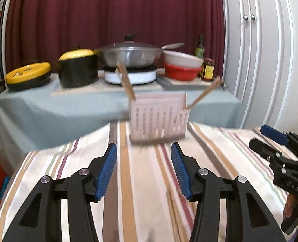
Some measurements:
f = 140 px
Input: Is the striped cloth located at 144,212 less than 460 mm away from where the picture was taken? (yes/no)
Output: Yes
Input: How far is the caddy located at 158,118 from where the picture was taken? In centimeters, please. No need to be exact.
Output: 39
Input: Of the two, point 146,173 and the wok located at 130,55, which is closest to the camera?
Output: point 146,173
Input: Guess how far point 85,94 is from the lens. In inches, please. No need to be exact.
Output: 20
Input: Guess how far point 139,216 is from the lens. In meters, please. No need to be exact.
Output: 0.22
